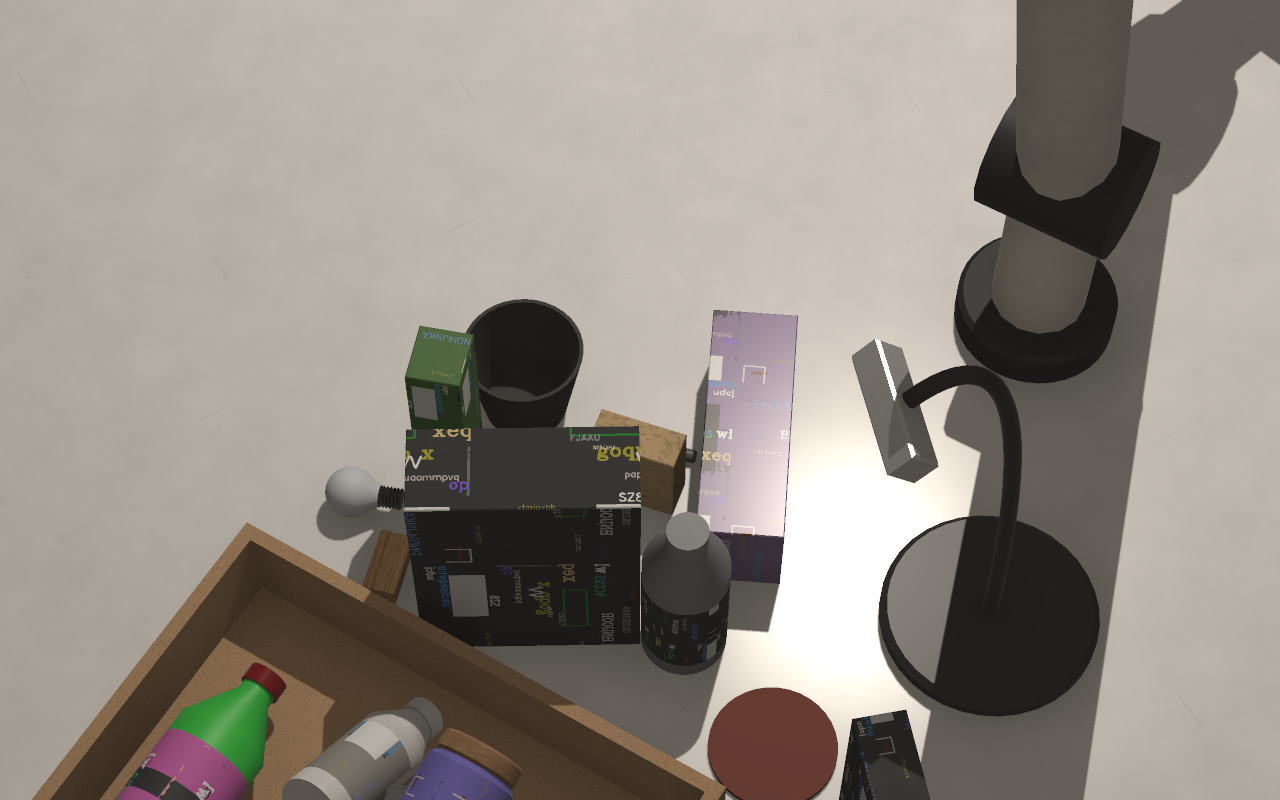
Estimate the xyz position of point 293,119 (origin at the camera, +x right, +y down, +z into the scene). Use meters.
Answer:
(-0.287, -0.232, 2.229)

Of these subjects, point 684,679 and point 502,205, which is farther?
point 502,205

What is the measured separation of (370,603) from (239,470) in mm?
205

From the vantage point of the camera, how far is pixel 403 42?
2.272 metres

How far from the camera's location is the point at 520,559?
6.103 ft

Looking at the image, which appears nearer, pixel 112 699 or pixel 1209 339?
pixel 112 699

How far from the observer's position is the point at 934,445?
206.6 cm

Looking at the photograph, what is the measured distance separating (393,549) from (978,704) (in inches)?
17.51

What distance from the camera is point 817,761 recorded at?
1923 millimetres

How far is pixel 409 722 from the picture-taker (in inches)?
73.63

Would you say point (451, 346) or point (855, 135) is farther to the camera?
point (855, 135)

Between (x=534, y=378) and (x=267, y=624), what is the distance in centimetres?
28.7

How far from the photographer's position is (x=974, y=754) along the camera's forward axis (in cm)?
193.0

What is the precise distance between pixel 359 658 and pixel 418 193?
16.63 inches

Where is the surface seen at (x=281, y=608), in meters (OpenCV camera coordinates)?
(-0.265, 0.154, 1.987)

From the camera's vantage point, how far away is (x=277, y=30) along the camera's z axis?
2279 millimetres

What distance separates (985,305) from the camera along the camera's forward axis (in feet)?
6.863
